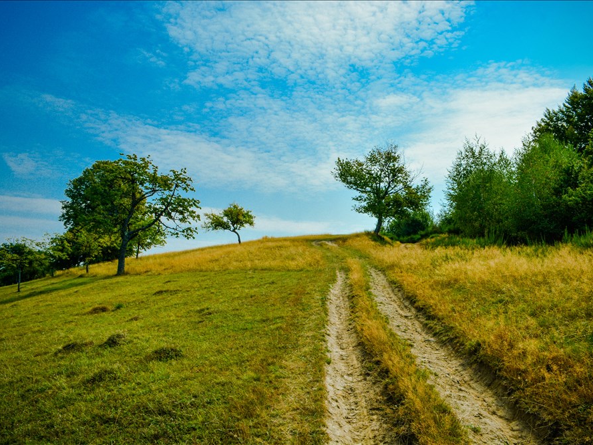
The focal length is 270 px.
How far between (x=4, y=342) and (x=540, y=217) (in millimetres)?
34027

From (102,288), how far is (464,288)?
28487 millimetres

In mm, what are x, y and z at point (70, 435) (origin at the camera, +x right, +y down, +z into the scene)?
(-5120, 4867, 6378)

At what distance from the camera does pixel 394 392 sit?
617 cm

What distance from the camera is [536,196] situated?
20.2m

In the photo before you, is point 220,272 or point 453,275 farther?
point 220,272

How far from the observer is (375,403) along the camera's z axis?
20.1ft

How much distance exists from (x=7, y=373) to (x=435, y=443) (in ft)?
46.1

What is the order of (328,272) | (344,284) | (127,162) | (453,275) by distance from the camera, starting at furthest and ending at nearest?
(127,162)
(328,272)
(344,284)
(453,275)

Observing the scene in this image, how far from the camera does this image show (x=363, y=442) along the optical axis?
204 inches

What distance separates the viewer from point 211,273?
25232 millimetres

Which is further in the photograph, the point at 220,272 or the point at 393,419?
the point at 220,272

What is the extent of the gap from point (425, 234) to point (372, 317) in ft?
121

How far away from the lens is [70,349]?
11304 millimetres

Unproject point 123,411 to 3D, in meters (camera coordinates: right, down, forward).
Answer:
(-4.24, 4.67, 6.85)

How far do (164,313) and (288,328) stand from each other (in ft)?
26.2

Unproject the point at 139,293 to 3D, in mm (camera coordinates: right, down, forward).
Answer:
(-11479, 5254, 20319)

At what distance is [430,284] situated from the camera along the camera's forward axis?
13.1 metres

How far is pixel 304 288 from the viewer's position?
632 inches

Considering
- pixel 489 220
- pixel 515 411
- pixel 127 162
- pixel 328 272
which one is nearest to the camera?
pixel 515 411

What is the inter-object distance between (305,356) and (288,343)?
1093 mm

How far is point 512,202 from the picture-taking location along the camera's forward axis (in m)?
21.4

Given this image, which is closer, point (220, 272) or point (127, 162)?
point (220, 272)
